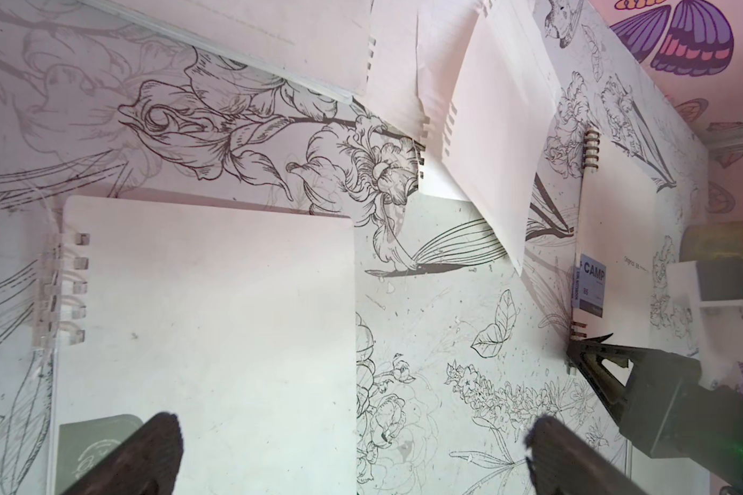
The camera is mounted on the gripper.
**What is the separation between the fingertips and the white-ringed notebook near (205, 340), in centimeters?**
11.5 cm away.

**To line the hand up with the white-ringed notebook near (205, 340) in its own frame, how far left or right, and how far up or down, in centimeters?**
You'd move 7.6 cm to the left and 3.9 cm down.

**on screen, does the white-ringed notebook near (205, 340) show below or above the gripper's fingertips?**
The white-ringed notebook near (205, 340) appears above the gripper's fingertips in the image.

